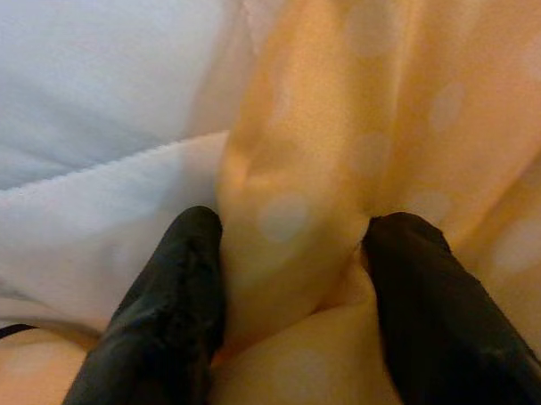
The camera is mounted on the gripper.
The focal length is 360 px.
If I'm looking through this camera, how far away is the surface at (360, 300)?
Roughly 3 inches.
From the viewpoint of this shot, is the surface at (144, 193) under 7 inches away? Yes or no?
Yes.
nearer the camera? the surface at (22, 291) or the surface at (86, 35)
The surface at (86, 35) is closest.
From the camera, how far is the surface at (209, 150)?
4 inches from the camera.
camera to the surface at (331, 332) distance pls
That's 3 inches.
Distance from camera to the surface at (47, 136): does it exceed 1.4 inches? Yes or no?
Yes.
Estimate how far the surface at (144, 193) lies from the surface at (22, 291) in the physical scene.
The distance is about 2 inches.
